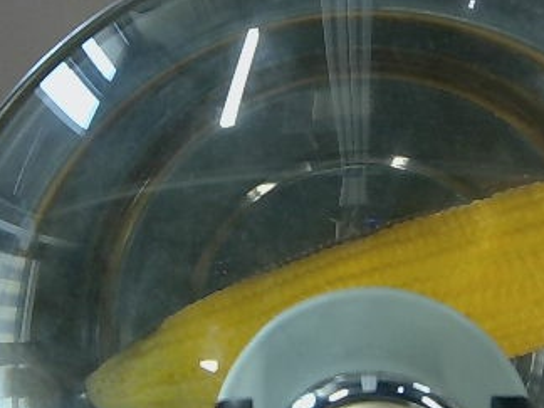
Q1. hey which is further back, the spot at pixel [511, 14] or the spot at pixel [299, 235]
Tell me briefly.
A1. It would be the spot at pixel [299, 235].

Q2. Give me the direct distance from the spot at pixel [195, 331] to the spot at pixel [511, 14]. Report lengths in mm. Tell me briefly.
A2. Best guess: 139 mm.

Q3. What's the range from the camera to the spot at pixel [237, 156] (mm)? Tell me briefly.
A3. About 271 mm.

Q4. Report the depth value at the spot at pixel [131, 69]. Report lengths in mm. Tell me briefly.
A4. 223 mm, roughly.

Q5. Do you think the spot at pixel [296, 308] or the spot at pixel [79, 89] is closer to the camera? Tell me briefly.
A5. It looks like the spot at pixel [296, 308] is nearer.

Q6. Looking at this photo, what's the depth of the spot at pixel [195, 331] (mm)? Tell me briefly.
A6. Close to 256 mm.

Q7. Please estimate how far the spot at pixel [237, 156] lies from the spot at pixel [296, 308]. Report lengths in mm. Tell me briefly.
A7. Just about 111 mm.

